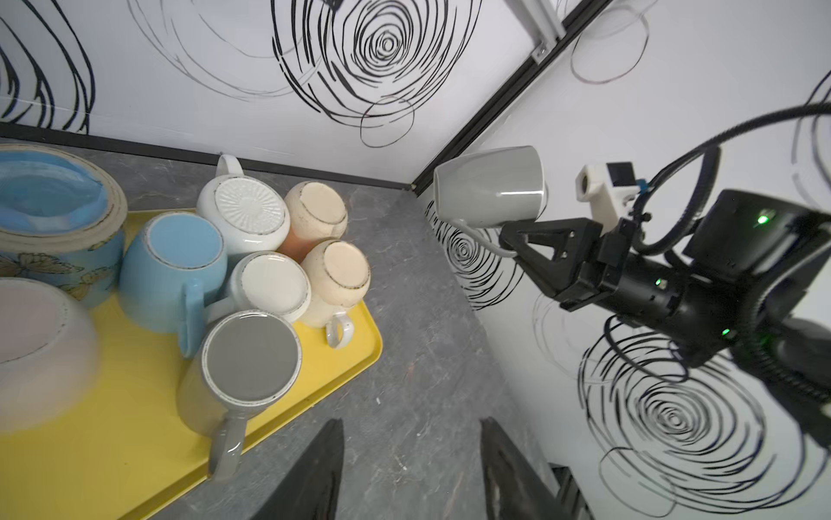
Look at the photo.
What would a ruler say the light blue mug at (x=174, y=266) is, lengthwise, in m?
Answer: 0.117
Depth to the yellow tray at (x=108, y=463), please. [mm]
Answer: 235
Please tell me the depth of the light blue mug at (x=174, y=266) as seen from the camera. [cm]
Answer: 24.0
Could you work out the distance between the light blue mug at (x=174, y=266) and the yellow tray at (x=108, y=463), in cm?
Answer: 15.8
